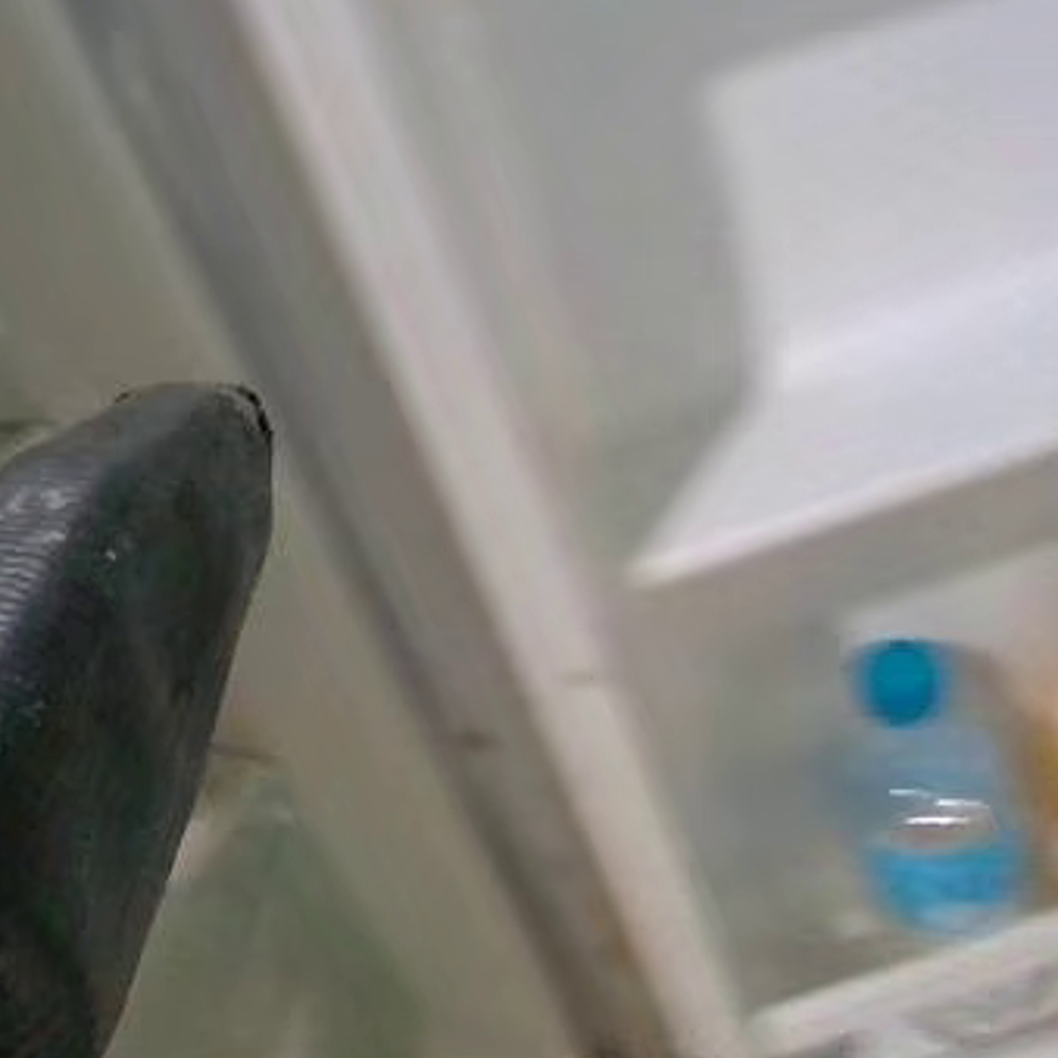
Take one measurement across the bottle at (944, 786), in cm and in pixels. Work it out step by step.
Actual span ≈ 5.9 cm
Opposite edges: (849, 795), (1013, 780)
Span in pixels = √((1013 - 849)² + (795 - 780)²) = 165 px
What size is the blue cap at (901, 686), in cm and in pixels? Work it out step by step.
Actual span ≈ 3.0 cm
Opposite edges: (901, 641), (901, 725)
Span in pixels = 725 - 641 = 84 px
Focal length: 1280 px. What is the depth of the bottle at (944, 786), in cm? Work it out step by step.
Distance from the camera = focal length × actual span / span in pixels = 1280 × 5.9 / 165 = 45.8 cm
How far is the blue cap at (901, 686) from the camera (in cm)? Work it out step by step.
Distance from the camera = focal length × actual span / span in pixels = 1280 × 3.0 / 84 = 45.7 cm
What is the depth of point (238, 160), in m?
0.330
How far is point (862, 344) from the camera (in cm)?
39.2
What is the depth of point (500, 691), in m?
0.435
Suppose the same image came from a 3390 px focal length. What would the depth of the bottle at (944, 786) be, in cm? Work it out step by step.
Distance from the camera = focal length × actual span / span in pixels = 3390 × 5.9 / 165 = 121.2 cm
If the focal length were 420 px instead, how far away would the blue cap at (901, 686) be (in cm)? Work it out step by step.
Distance from the camera = focal length × actual span / span in pixels = 420 × 3.0 / 84 = 15.0 cm
